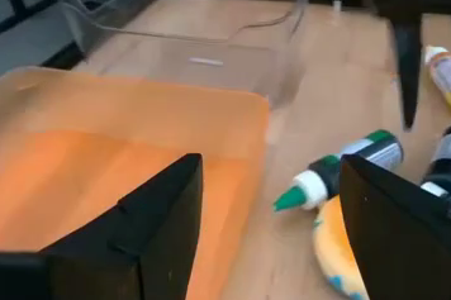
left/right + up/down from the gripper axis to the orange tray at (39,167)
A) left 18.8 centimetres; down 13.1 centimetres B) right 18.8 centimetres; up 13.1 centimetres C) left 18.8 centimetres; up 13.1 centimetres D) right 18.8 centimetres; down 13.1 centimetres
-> A
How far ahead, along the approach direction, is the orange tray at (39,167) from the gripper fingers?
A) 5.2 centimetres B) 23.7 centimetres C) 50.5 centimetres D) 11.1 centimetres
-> B
